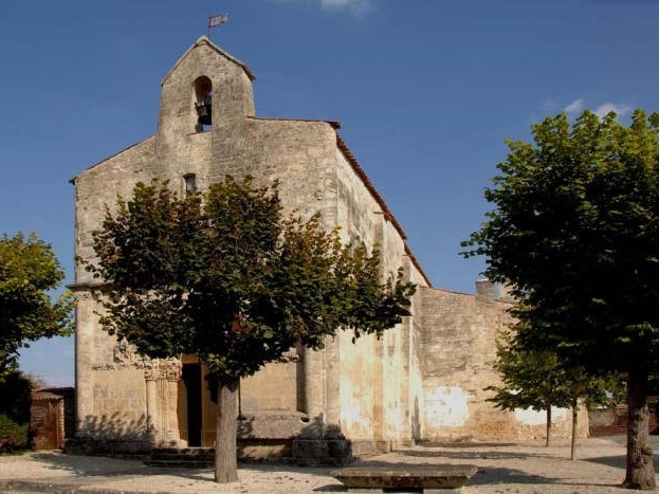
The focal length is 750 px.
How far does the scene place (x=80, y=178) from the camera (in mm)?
24165

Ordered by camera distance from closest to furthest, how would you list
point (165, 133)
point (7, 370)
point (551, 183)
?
point (551, 183)
point (7, 370)
point (165, 133)

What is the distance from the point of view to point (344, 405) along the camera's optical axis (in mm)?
21090

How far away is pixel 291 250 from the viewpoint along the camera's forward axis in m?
15.1

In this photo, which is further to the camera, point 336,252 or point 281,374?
point 281,374

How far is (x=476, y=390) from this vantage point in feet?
116

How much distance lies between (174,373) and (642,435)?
13.1 m

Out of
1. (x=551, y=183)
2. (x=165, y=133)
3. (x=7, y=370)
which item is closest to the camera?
(x=551, y=183)

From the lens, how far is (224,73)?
22538 millimetres

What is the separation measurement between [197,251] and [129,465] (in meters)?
8.54

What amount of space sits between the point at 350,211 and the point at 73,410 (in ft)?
37.0

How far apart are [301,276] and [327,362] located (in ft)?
20.3

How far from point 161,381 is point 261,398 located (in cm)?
338

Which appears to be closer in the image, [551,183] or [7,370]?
[551,183]

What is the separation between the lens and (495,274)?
49.4 ft

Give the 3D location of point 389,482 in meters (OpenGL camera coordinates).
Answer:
(0.95, -3.73, -11.95)

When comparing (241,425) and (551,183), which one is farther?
(241,425)

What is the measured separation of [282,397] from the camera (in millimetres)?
20339

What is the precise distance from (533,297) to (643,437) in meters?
3.11

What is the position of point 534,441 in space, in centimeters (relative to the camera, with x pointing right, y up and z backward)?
(909, -863, -3359)

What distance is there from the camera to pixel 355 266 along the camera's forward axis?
50.8 feet

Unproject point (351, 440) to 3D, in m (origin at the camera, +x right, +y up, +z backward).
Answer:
(0.63, -5.54, -21.58)

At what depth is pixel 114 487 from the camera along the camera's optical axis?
554 inches
